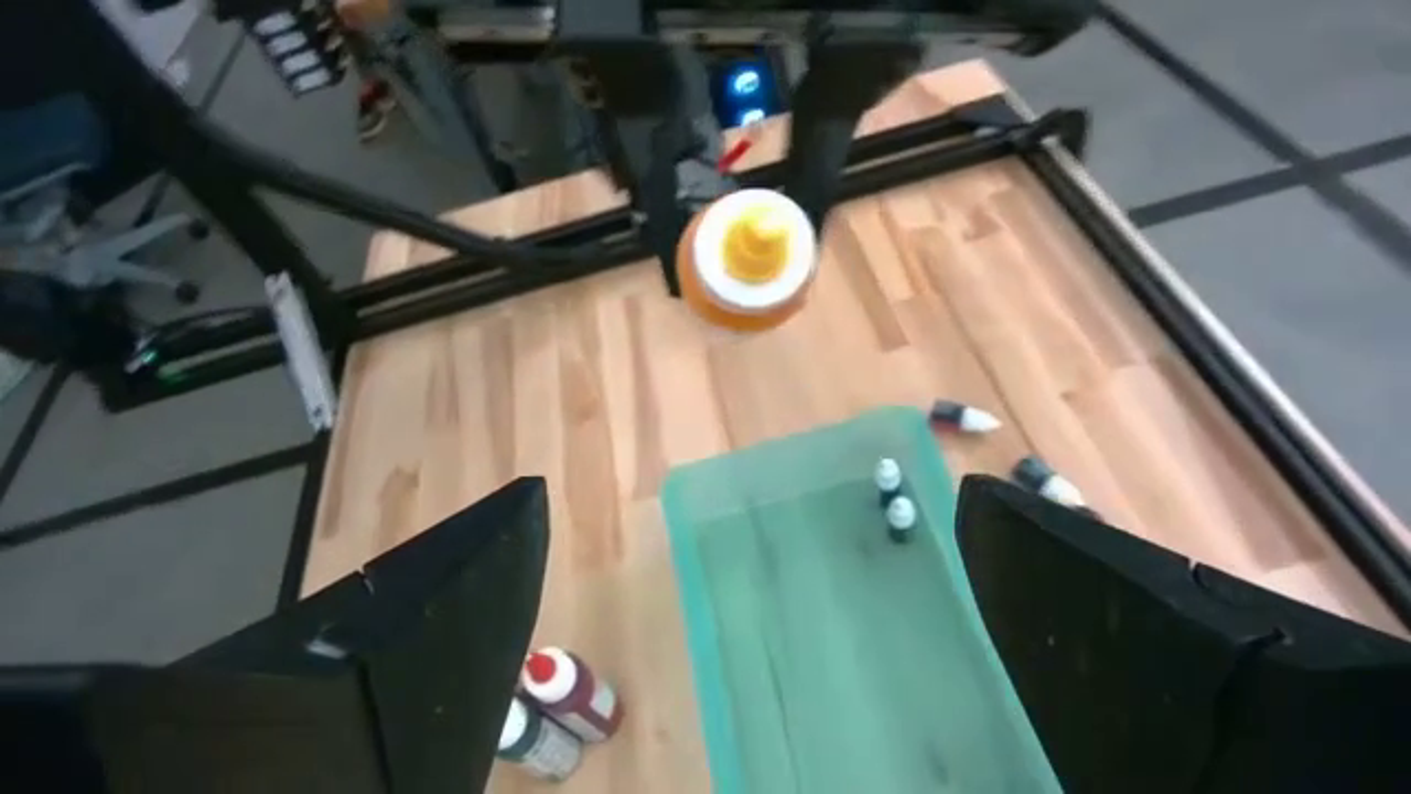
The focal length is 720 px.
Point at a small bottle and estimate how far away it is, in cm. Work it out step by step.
Pixel: (569, 693)
Endpoints: (552, 715), (592, 671)
Size in the image = √((592 - 552)² + (715 - 671)²) = 59 px
True size ≈ 3.3 cm
Distance = focal length · true size / size in the image = 720 · 3.3 / 59 = 40.3 cm
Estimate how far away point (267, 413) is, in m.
0.747
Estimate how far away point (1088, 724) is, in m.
0.080
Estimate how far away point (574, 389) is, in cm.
65.9
